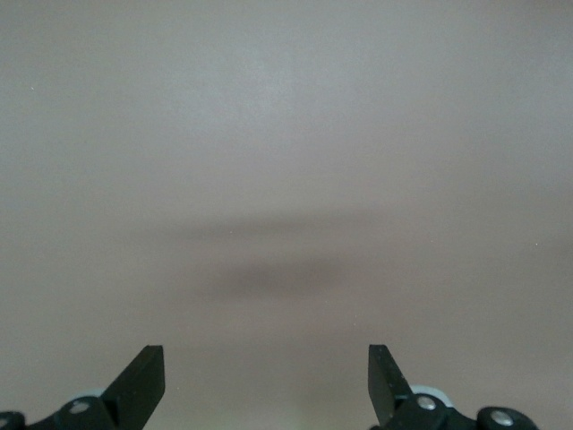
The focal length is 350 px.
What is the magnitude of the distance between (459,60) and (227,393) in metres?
0.68

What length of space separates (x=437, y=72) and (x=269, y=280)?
0.42 metres

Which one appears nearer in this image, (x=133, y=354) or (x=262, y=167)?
(x=262, y=167)

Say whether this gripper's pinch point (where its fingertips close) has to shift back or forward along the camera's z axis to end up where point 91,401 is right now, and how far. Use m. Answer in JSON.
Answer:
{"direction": "back", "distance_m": 0.059}

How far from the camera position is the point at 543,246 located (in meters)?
0.61

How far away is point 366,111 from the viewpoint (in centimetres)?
53.7

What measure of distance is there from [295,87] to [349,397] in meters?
0.56

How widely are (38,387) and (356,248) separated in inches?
23.84

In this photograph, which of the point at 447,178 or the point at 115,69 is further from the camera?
the point at 447,178

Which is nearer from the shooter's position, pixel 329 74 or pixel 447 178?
pixel 329 74

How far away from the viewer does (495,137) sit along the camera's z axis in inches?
21.98

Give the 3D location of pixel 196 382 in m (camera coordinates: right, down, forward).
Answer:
(-0.167, 0.293, 0.620)

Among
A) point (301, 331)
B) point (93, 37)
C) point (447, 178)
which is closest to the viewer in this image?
point (93, 37)

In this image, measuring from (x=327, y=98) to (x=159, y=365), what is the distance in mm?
469

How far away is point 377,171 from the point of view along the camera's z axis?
0.56 metres

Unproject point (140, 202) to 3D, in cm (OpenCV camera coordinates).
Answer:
(-23.5, -2.7, 54.5)

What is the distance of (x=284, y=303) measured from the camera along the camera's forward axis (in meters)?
0.60

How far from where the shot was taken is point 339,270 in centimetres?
59.1

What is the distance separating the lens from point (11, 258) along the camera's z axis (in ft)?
1.81

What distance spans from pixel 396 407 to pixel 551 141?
0.63 metres

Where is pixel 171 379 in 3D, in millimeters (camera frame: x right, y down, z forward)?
(-210, 286, 615)

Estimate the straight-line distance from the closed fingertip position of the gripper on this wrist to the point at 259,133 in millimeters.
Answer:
419

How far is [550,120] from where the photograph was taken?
55.8 centimetres

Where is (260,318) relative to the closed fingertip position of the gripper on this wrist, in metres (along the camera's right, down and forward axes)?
(-0.039, 0.110, 0.437)

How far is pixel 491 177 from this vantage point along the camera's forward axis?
573 millimetres

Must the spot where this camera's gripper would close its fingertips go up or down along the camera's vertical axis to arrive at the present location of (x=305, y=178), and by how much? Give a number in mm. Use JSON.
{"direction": "up", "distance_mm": 126}

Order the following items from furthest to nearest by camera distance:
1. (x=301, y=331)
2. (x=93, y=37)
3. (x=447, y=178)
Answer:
(x=301, y=331)
(x=447, y=178)
(x=93, y=37)
